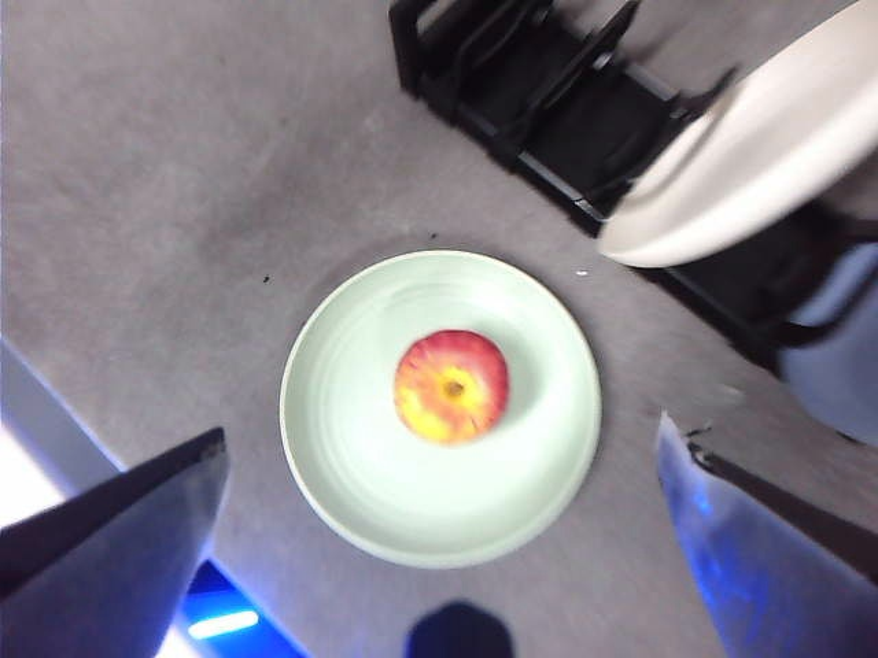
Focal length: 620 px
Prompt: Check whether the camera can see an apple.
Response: yes

